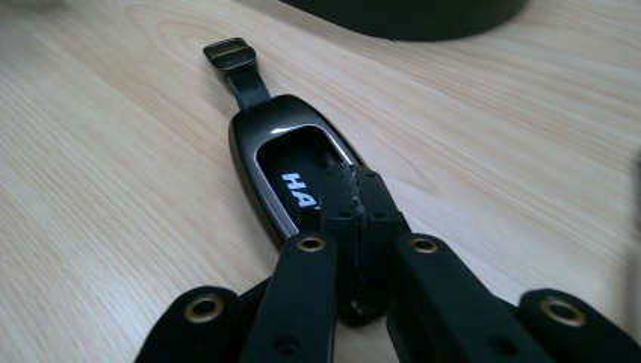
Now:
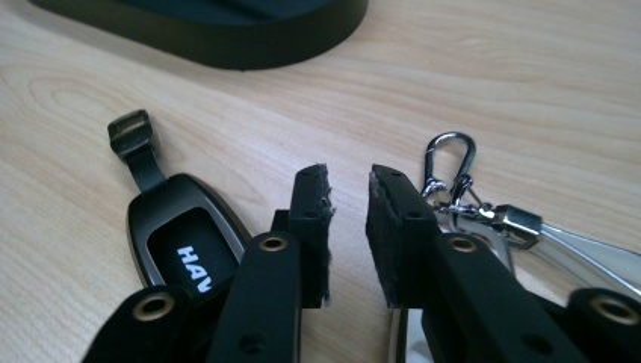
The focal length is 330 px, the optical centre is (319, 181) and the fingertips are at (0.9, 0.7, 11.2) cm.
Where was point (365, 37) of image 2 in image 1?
[537, 21]
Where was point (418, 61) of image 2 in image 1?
[607, 55]
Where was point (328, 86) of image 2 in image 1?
[498, 70]
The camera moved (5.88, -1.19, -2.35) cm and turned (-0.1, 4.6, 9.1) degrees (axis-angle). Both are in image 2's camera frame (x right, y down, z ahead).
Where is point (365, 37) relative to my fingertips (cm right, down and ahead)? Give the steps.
Same point in image 1: (537, 21)
Lens distortion: small
Corrected for the turn = (537, 21) rotated by (0.1, -4.6, -9.1) degrees = (475, -2)
Parallax in x = 475 − 365 = 110 px
Pixels from centre = 475 − 319 = 156 px
Depth = (focal length × move right − pixels from centre × move ahead) ÷ parallax = (330 × 5.88 − 156 × (-2.35)) ÷ 110 = (1940.4 − (-366.6)) ÷ 110 = 2307 ÷ 110 = 21.0 cm
Right of the camera = (x − centre x) × depth ÷ focal length = (365 − 319) × 21.0 ÷ 330 = 2.9 cm
Down from the camera = (y − centre y) × depth ÷ focal length = (37 − 181) × 21.0 ÷ 330 = -9.2 cm
From the fingertips = (right, down, depth) − fingertips = (2.9, -9.2, 21.0) − (0.9, 0.7, 11.2) = (2.0, -9.9, 9.8) cm
Would the fingertips close on that exact spot? no
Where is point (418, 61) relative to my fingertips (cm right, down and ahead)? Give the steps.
Same point in image 1: (607, 55)
Lens distortion: small
Corrected for the turn = (607, 55) rotated by (0.1, -4.6, -9.1) degrees = (542, 23)
Parallax in x = 542 − 418 = 124 px
Pixels from centre = 542 − 319 = 223 px
Depth = (focal length × move right − pixels from centre × move ahead) ÷ parallax = (330 × 5.88 − 223 × (-2.35)) ÷ 124 = (1940.4 − (-524.05)) ÷ 124 = 2464.45 ÷ 124 = 19.9 cm
Right of the camera = (x − centre x) × depth ÷ focal length = (418 − 319) × 19.9 ÷ 330 = 6.0 cm
Down from the camera = (y − centre y) × depth ÷ focal length = (61 − 181) × 19.9 ÷ 330 = -7.2 cm
From the fingertips = (right, down, depth) − fingertips = (6.0, -7.2, 19.9) − (0.9, 0.7, 11.2) = (5.1, -7.9, 8.7) cm
Would the fingertips close on that exact spot? no
